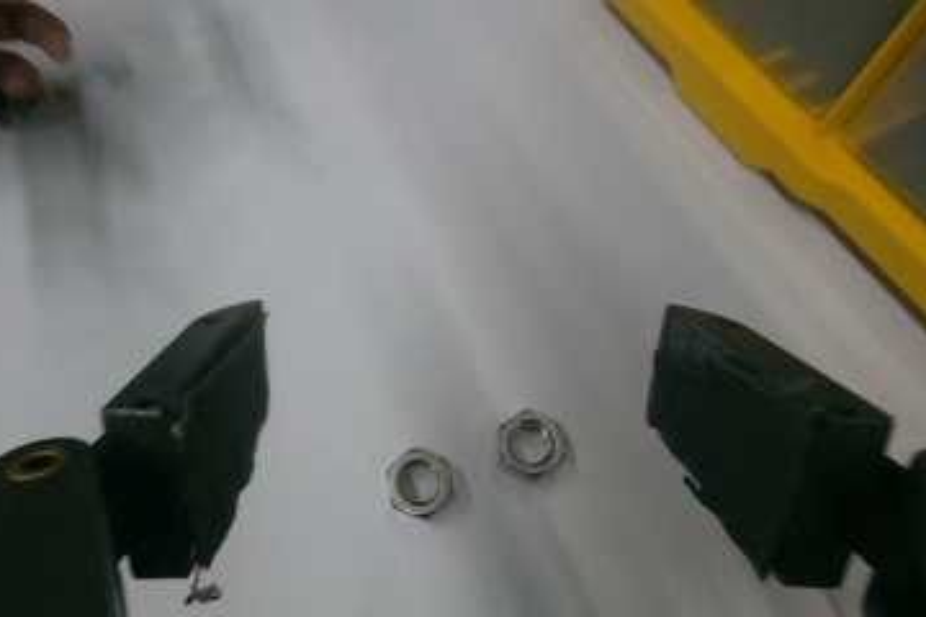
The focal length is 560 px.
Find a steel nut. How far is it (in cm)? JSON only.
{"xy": [417, 500], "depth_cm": 19.0}
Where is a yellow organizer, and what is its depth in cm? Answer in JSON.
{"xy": [811, 78], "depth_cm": 19.8}
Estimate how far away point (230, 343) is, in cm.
8.4
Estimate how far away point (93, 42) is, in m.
0.31
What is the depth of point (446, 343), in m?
0.21
